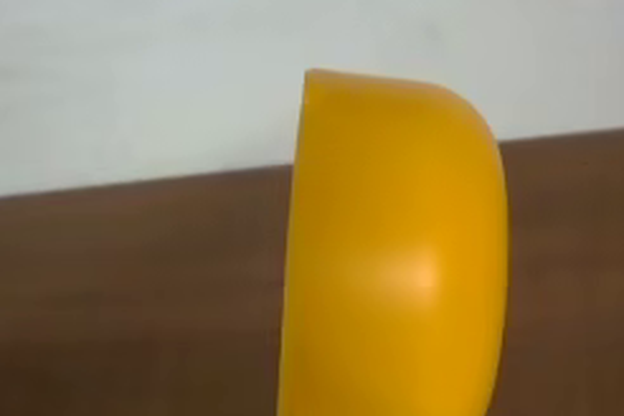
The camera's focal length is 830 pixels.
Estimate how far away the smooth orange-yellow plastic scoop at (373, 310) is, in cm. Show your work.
Real size ≈ 2.7 cm
Opposite edges: (286, 305), (501, 319)
Size in pixels = √((501 − 286)² + (319 − 305)²) = 215 px
Distance from the camera = focal length × real size / size in pixels = 830 × 2.7 / 215 = 10.4 cm
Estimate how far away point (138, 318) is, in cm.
56.2
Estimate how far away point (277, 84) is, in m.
0.560
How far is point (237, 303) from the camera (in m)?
0.545
